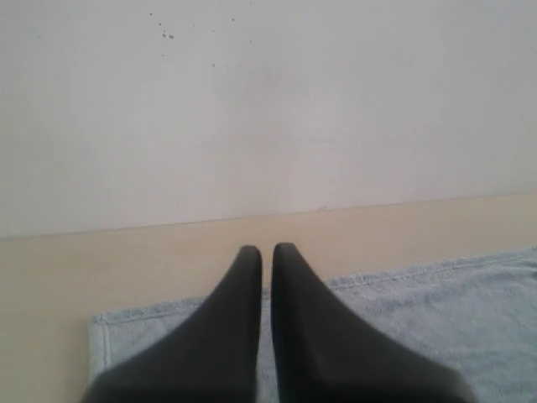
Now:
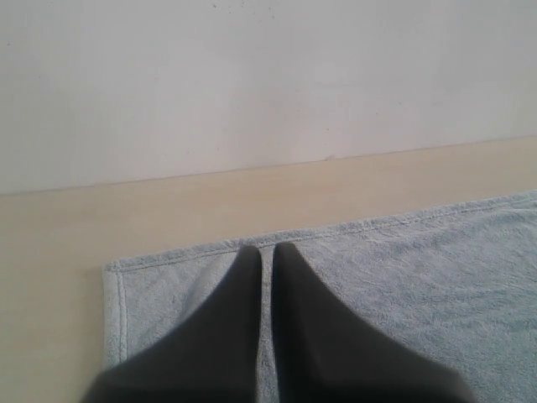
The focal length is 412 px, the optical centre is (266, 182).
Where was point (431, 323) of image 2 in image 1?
hidden
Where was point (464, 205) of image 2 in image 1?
[455, 261]
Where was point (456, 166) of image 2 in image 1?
[446, 222]
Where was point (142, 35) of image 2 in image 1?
[143, 90]
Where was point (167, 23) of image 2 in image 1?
[168, 79]
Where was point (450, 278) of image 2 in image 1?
[443, 337]
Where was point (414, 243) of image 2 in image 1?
[406, 300]
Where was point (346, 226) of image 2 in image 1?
[338, 281]
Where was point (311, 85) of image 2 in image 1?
[304, 140]
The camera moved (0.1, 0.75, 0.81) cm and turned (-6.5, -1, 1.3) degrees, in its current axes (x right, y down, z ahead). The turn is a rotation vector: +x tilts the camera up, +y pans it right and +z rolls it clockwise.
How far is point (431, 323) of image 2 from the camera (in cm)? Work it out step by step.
Match in image 1: hidden, so can't triangulate
Depth by eye ≈ 47.1 cm
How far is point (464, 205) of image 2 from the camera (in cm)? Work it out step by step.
Match in image 1: (455, 261)
Lens distortion: small
Without the rotation = (455, 261) rotated by (6.5, 1, -1.3) degrees = (462, 209)
Disparity in y = 209 − 205 = 4 px, too small to triangulate
Depth by eye ≈ 66.9 cm
